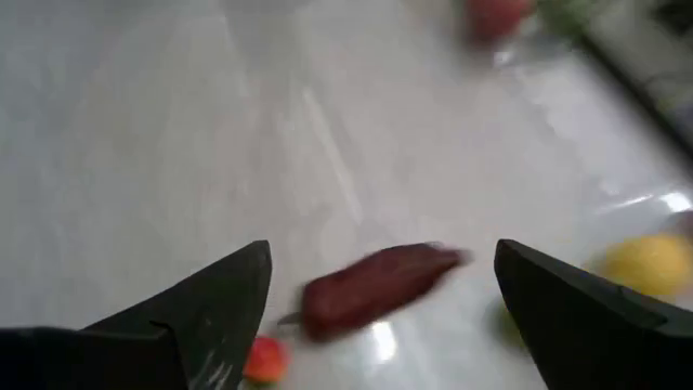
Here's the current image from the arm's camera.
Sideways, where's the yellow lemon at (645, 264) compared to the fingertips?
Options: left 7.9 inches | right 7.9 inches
right 7.9 inches
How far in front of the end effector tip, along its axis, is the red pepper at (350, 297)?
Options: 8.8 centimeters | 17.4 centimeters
8.8 centimeters
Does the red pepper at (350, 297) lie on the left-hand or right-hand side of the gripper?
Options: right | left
left
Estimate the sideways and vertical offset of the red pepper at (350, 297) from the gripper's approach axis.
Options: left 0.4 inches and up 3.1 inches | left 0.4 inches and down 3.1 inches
left 0.4 inches and down 3.1 inches
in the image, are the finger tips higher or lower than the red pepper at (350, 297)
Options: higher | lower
higher
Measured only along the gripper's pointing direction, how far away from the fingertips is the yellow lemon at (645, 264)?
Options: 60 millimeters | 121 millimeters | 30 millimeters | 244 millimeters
121 millimeters
